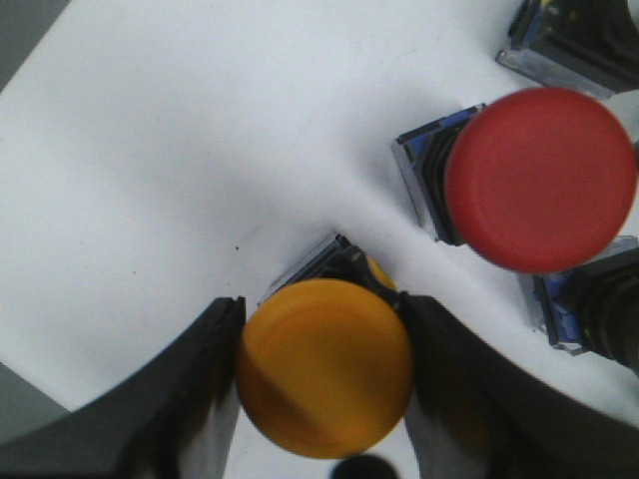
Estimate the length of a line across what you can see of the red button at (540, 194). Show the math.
Actual span ~ 3.7 cm
Opposite edges: (540, 88), (540, 271)
Apparent span = 271 - 88 = 183 px
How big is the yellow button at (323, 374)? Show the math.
Actual span ~ 3.6 cm
Opposite edges: (323, 279), (323, 457)
Apparent span = 457 - 279 = 178 px
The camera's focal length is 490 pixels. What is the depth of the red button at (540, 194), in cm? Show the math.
Depth = focal length * actual span / apparent span = 490 * 3.7 / 183 = 9.9 cm
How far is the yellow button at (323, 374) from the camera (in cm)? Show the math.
Depth = focal length * actual span / apparent span = 490 * 3.6 / 178 = 9.9 cm
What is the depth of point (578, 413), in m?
0.071
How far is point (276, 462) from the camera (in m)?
0.187
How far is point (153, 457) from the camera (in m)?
0.063
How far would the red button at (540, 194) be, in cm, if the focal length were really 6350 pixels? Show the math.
Depth = focal length * actual span / apparent span = 6350 * 3.7 / 183 = 128.4 cm
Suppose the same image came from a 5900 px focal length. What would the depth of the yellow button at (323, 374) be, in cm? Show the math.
Depth = focal length * actual span / apparent span = 5900 * 3.6 / 178 = 119.3 cm
